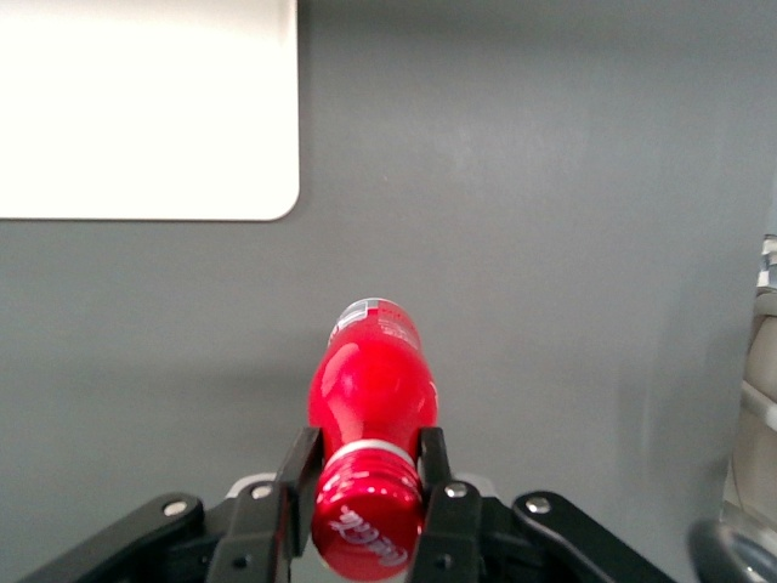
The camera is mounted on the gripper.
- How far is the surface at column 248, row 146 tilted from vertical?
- ~90°.
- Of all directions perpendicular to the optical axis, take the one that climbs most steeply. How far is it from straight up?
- ~83°.
